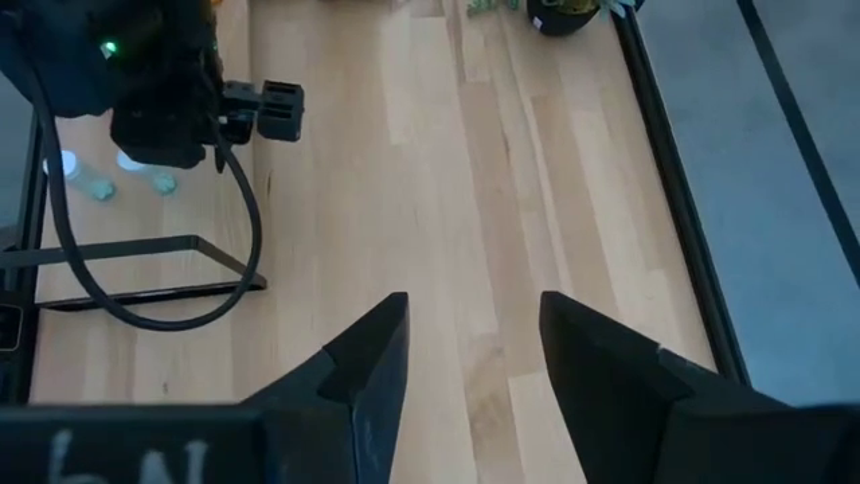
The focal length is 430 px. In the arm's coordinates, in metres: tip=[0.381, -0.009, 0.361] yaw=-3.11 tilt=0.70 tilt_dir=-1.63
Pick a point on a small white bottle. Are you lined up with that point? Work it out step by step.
Small white bottle: at (163, 180)
Going straight down, the gripper lands at: (411, 373)
Error right in the picture: about -0.256 m
Error up in the picture: about 0.181 m
Picture right, in the arm's axes = (cos(yaw), sin(yaw)) = (cos(-3.11), sin(-3.11)) = (-1.000, -0.032)
Picture up, in the arm's axes = (-sin(yaw), cos(yaw)) = (0.032, -1.000)
Move = error right * picture right + error up * picture up = -0.256 * (-1.000, -0.032) + 0.181 * (0.032, -1.000) = (0.262, -0.173) m
Goal = tip + move = (0.381, -0.009) + (0.262, -0.173) = (0.643, -0.182) m
Distance to move = sqrt(0.262^2 + (-0.173)^2) = 0.314 m
Lined up (within 0.02 m)? 0.314 >= 0.02, so no
